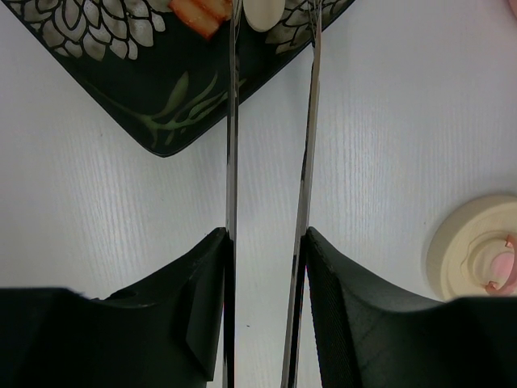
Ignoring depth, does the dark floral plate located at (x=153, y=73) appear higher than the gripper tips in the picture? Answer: Yes.
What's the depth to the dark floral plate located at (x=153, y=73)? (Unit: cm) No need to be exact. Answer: 22 centimeters.
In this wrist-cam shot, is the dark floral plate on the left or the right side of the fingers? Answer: Left.
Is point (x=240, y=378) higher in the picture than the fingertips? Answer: No.
